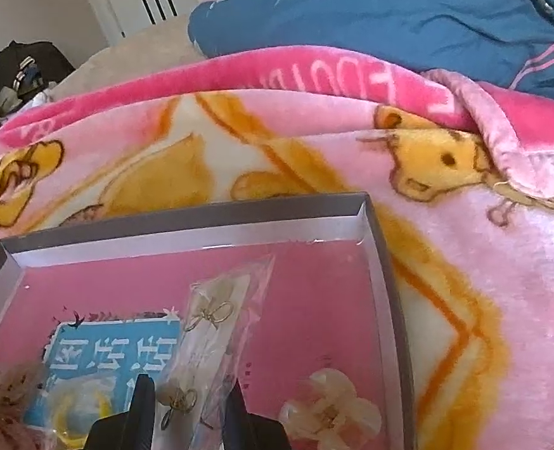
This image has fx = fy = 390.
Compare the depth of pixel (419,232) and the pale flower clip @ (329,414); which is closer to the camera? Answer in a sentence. Weighing pixel (419,232) against the pale flower clip @ (329,414) for camera distance, the nearer is the pale flower clip @ (329,414).
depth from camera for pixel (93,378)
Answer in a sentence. The z-distance from the camera to pixel (93,378) is 7.5 inches.
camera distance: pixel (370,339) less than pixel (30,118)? Yes.
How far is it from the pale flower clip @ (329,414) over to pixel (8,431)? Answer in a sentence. Measured point to point, the pale flower clip @ (329,414) and pixel (8,431) are 7.0 inches apart.
